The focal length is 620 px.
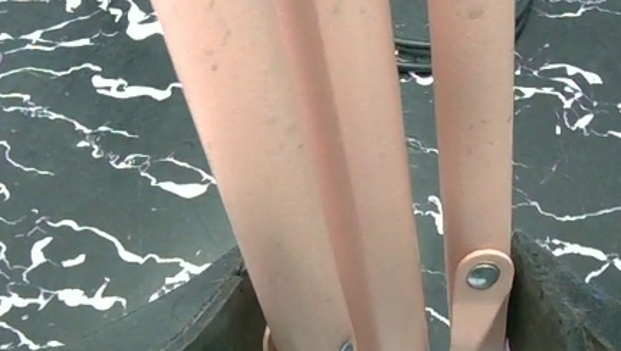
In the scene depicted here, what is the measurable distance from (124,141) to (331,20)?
0.309 meters

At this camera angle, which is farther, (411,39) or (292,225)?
(411,39)

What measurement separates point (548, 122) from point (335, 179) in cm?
27.7

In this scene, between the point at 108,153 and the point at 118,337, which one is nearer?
the point at 118,337

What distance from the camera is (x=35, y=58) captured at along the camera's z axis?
1.364ft

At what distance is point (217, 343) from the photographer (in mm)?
98

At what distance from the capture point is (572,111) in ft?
1.109

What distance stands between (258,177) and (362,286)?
1.31 inches

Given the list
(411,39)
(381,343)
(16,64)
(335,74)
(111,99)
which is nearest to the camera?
(335,74)

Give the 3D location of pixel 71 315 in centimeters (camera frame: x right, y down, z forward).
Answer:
(-11.3, 6.7, 31.9)

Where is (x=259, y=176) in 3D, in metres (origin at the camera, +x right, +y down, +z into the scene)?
(-0.006, 0.000, 0.083)

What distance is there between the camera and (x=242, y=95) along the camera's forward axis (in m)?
0.076

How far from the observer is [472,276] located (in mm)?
111

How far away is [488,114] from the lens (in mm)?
94

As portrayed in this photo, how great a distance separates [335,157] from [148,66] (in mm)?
331

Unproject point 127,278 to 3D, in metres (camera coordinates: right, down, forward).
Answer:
(-0.089, 0.051, 0.325)

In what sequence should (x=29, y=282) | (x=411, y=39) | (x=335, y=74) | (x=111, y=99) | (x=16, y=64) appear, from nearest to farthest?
1. (x=335, y=74)
2. (x=29, y=282)
3. (x=411, y=39)
4. (x=111, y=99)
5. (x=16, y=64)

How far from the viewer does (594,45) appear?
360 mm

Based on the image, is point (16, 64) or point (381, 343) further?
point (16, 64)

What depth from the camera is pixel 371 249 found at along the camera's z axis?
0.335 ft

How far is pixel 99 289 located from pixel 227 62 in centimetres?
27.6

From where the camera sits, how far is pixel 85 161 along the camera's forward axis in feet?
1.203
